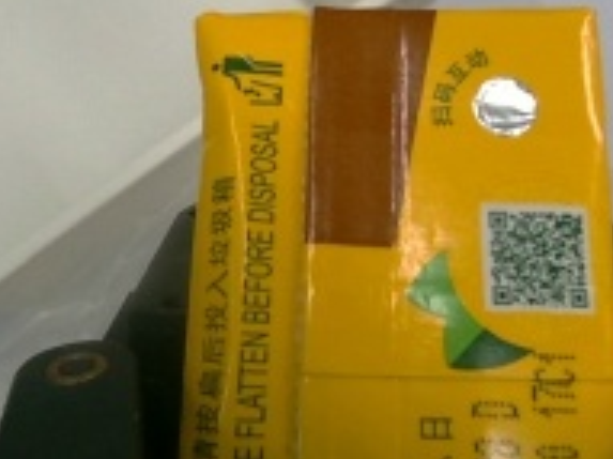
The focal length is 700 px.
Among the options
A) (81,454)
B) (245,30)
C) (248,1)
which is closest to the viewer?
(81,454)

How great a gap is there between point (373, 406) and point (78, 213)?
13.0 centimetres

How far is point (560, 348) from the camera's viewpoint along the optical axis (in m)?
0.069

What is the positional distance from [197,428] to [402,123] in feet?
0.127

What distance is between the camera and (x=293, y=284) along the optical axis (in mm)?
74

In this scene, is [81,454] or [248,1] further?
[248,1]

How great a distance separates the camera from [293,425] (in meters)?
0.071

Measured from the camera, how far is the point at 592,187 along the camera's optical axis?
7.3cm

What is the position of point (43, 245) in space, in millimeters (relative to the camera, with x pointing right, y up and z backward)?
(-66, -4, -179)

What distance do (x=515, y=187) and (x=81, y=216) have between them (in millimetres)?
132

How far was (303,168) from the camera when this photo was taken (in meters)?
0.077

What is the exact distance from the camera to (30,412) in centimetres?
6.6

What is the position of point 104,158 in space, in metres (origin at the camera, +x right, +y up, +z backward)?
(-0.075, 0.026, -0.265)

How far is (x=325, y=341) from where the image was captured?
0.071m

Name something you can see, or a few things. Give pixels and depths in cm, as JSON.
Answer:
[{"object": "yellow drink carton", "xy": [402, 309], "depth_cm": 7.1}]

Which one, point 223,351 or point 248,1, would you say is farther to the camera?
point 248,1

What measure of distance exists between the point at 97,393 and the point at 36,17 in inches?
9.78

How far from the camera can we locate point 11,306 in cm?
19.2
